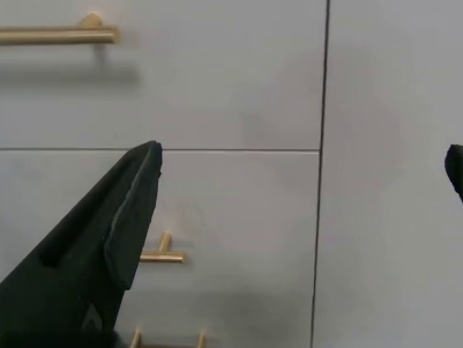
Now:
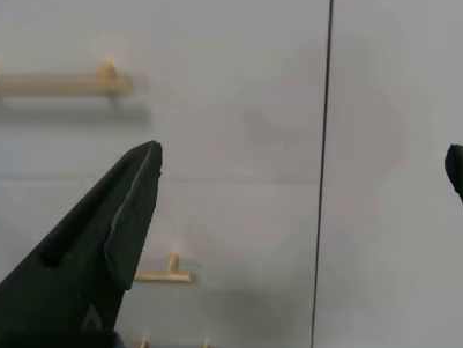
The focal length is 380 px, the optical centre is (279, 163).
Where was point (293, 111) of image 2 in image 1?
[292, 72]
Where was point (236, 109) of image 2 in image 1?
[230, 69]
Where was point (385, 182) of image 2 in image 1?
[389, 154]
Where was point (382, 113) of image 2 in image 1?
[387, 75]
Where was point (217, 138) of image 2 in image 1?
[211, 102]
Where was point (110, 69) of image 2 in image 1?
[95, 20]
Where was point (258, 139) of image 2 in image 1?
[254, 104]
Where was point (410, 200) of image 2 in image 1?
[416, 175]
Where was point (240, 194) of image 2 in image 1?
[236, 168]
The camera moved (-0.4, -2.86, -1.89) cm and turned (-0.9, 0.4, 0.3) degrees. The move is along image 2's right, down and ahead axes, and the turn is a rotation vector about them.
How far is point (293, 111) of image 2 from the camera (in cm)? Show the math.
In image 1: (292, 72)
Lens distortion: small
Corrected for the turn = (292, 72) rotated by (0.9, -0.4, -0.3) degrees = (289, 66)
Disparity in y = 66 − 111 = -45 px
Pixels from centre = 66 − 163 = -97 px
Depth = (focal length × move down − pixels from centre × move ahead) ÷ disparity = (380 × (-2.86) − (-97) × (-1.89)) ÷ (-45) = (-1086.8 − 183.33) ÷ (-45) = -1270.13 ÷ (-45) = 28.2 cm
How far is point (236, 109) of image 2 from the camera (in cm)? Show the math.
In image 1: (230, 69)
Lens distortion: small
Corrected for the turn = (230, 69) rotated by (0.9, -0.4, -0.3) degrees = (227, 63)
Disparity in y = 63 − 109 = -46 px
Pixels from centre = 63 − 163 = -100 px
Depth = (focal length × move down − pixels from centre × move ahead) ÷ disparity = (380 × (-2.86) − (-100) × (-1.89)) ÷ (-46) = (-1086.8 − 189) ÷ (-46) = -1275.8 ÷ (-46) = 27.7 cm
